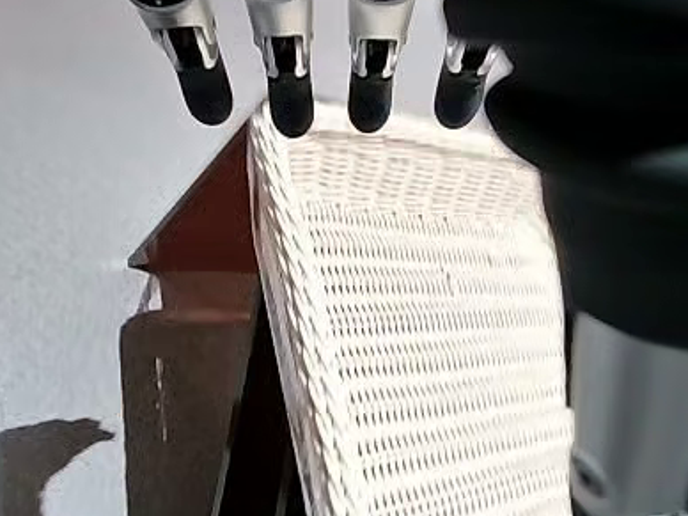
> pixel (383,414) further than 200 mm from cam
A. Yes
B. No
A
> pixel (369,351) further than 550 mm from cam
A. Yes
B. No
B
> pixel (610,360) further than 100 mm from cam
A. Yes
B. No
B
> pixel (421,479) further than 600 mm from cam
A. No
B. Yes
A
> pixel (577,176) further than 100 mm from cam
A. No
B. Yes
A
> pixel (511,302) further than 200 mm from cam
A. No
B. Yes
B
